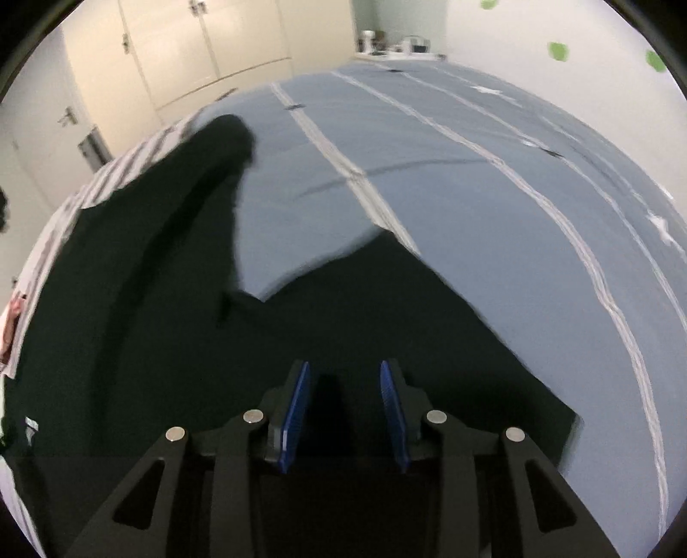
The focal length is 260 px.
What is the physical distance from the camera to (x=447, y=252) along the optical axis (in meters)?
0.191

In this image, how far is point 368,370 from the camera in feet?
0.457

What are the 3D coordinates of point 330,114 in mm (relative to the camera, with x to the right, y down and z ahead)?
(-23, -315, 377)

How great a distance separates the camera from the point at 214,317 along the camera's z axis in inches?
6.63

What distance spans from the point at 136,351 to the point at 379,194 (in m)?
0.252

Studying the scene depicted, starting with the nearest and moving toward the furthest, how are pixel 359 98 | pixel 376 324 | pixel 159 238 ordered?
pixel 376 324 < pixel 159 238 < pixel 359 98

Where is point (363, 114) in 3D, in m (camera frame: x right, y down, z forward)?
(0.032, -0.300, 0.361)

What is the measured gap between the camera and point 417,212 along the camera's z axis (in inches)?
8.52

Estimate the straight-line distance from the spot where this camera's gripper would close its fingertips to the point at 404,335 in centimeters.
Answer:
4.2

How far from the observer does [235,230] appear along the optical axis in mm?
230

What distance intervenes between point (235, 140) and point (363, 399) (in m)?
0.385

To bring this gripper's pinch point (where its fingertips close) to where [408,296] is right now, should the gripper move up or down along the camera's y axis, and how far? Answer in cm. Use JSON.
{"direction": "up", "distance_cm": 3.7}

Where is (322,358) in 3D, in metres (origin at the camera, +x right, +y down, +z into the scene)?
(-0.012, 0.034, 0.145)

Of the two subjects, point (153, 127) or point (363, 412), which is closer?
point (363, 412)

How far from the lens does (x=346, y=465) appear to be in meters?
0.108

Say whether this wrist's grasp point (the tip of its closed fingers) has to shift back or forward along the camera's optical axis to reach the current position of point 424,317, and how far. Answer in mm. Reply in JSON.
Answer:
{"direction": "forward", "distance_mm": 28}

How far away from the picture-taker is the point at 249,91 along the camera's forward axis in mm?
615

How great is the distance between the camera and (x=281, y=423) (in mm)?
72

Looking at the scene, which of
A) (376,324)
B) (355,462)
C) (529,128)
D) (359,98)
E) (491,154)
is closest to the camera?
(355,462)

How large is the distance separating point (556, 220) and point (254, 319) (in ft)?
0.965

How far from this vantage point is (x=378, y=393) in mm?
131

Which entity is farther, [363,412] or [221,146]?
[221,146]

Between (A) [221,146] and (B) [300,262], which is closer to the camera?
(B) [300,262]

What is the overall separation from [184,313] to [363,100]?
486mm

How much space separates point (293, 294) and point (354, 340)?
5.4 cm

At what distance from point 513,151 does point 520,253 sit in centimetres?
21.3

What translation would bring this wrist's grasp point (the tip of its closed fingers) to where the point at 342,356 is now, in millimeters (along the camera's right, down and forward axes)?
(-2, -4, 16)
